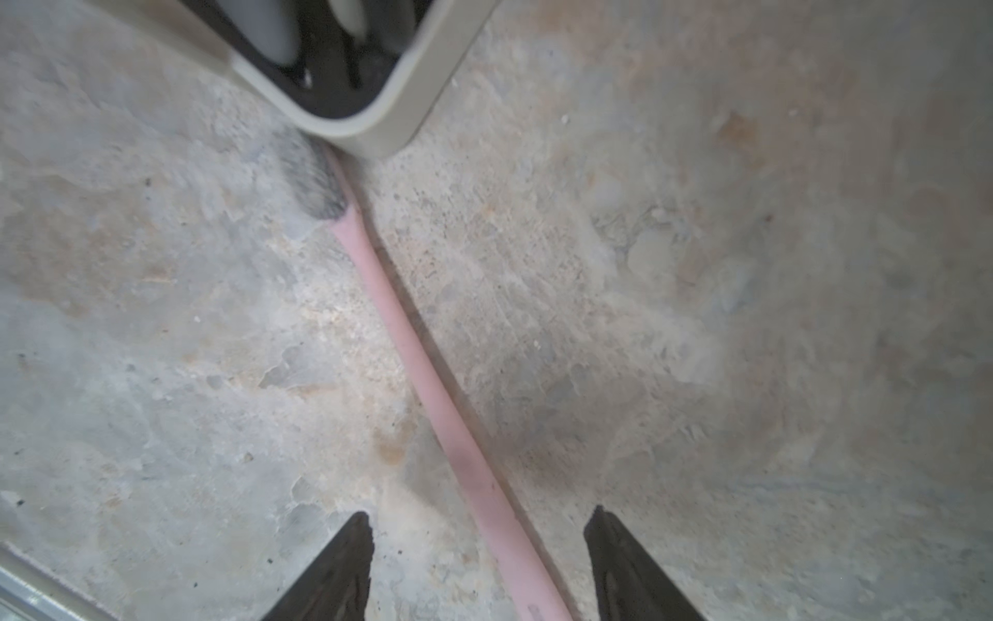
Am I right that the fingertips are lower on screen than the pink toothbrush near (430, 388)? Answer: Yes.
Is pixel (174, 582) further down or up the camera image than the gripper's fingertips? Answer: Down.
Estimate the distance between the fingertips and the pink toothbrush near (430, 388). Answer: Roughly 3.9 centimeters.
